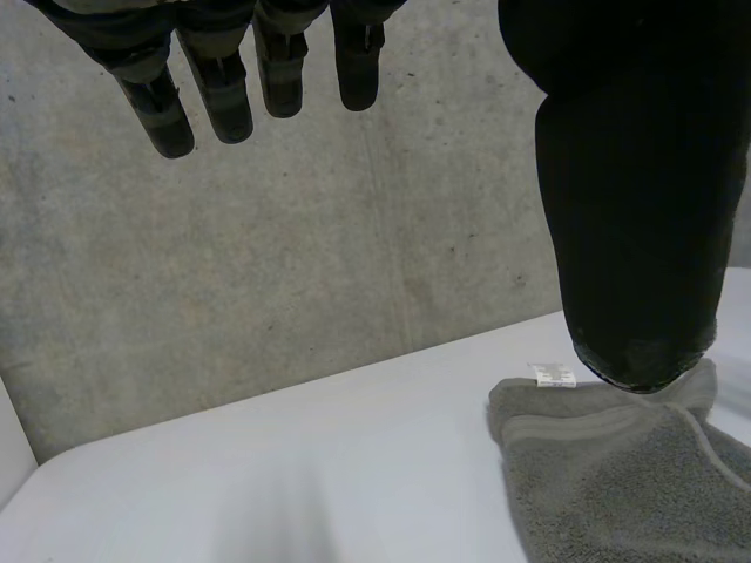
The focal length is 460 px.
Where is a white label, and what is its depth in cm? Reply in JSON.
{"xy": [552, 374], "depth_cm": 52.4}
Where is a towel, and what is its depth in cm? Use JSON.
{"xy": [622, 477], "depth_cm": 37.4}
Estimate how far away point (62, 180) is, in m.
0.603
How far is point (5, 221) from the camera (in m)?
0.598
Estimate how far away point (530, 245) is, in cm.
78.7
